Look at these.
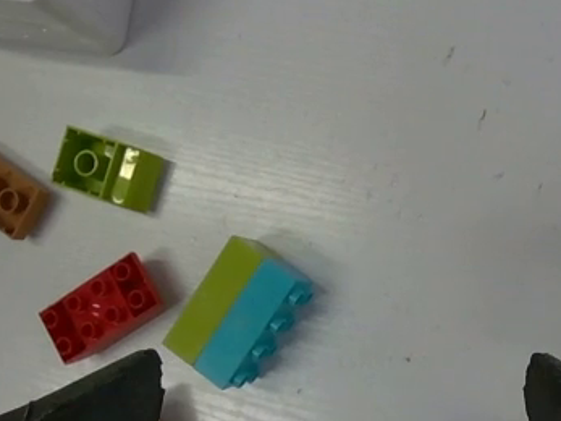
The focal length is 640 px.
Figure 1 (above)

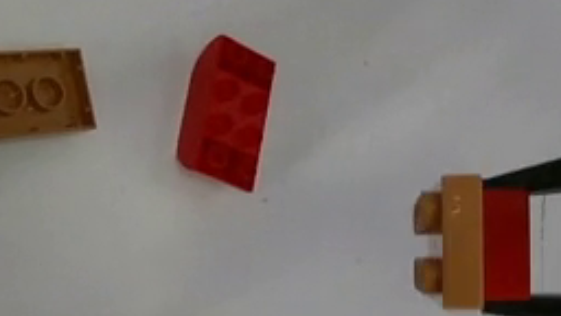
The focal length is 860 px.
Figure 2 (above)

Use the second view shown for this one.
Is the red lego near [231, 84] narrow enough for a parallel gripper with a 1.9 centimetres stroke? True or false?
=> false
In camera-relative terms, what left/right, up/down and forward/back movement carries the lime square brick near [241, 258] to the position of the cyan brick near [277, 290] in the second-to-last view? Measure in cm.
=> 1.7 centimetres to the right, 1.5 centimetres down and 0.3 centimetres back
